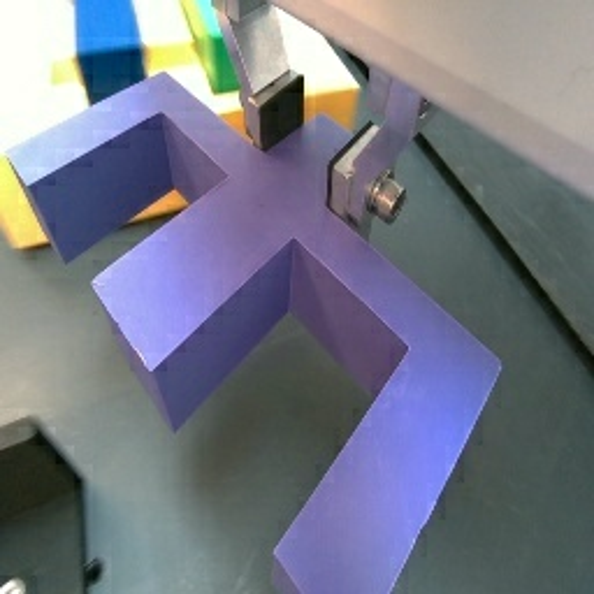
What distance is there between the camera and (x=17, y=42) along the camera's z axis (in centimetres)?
24.5

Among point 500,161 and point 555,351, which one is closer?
point 555,351

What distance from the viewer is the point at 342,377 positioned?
7.84 inches

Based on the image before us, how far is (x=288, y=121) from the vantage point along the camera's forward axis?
0.140 m

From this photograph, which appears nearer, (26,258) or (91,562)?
(91,562)

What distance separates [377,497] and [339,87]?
8.44 inches

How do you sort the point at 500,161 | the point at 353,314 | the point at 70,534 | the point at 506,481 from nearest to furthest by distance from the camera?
the point at 353,314, the point at 70,534, the point at 506,481, the point at 500,161

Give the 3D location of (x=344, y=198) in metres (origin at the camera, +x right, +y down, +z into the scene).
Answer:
(0.018, -0.024, 0.118)

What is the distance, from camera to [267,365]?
0.199 meters

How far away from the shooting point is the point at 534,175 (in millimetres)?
242

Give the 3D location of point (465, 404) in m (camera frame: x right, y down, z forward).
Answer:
(0.046, 0.021, 0.094)

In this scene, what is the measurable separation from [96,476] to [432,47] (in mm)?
180

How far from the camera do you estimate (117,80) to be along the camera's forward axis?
0.204 meters

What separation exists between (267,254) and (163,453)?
4.10 inches

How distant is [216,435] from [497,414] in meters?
0.149

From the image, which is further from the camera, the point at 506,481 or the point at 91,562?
the point at 506,481

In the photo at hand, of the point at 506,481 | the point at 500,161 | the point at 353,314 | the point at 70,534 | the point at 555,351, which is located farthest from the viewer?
the point at 500,161

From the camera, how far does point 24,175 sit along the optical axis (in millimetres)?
124

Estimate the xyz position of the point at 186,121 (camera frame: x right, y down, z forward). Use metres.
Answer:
(-0.041, -0.052, 0.144)

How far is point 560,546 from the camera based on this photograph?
0.164 metres

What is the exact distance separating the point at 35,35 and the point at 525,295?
361mm

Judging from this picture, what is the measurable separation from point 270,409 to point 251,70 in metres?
0.120

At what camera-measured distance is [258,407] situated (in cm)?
18.7
